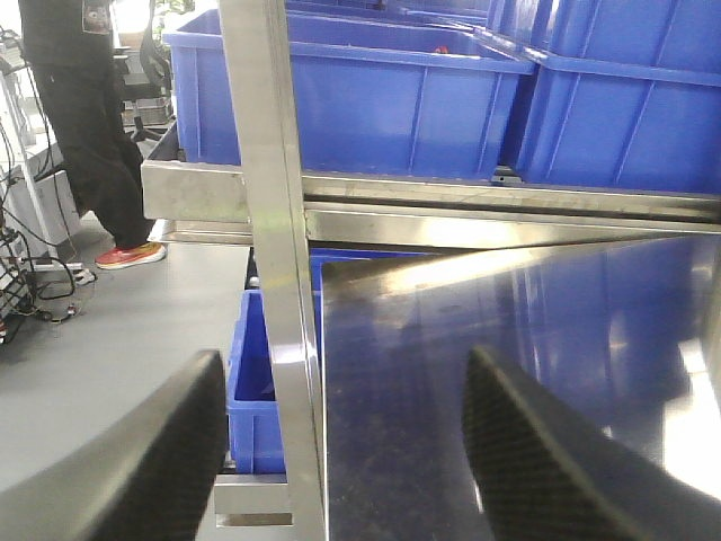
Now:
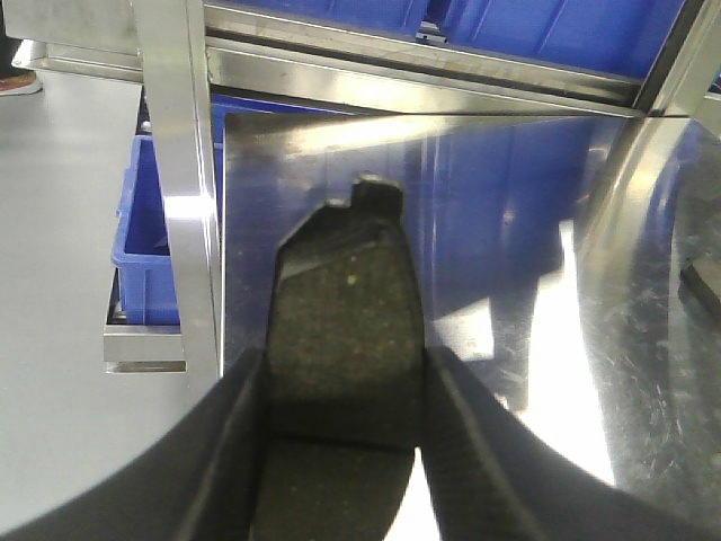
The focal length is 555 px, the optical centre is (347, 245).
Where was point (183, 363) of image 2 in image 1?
[289, 516]
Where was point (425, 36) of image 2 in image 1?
[501, 178]
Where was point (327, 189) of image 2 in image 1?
[419, 326]
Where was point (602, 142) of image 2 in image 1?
[702, 261]
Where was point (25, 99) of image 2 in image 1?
[152, 267]
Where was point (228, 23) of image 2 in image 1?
[322, 188]
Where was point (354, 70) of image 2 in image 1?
[436, 215]
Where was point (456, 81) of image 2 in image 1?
[536, 216]
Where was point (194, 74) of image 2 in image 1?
[294, 233]
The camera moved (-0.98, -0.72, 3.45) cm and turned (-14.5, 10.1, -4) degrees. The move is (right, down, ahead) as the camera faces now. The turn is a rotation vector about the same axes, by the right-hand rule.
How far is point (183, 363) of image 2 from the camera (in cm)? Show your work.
Match in image 1: (289, 516)
Lens distortion: small
With the camera's turn undone = (289, 516) rotated by (14.5, -10.1, 4) degrees = (183, 357)
Shift in y = 357 - 363 = -6 px, too small to triangulate
Estimated depth: about 98.9 cm
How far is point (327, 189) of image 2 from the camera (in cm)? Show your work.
Match in image 1: (419, 326)
Lens distortion: small
With the camera's turn undone = (419, 326) rotated by (14.5, -10.1, 4) degrees = (319, 186)
Shift in x = 319 - 327 = -8 px, too small to triangulate
Estimated depth: about 53.3 cm
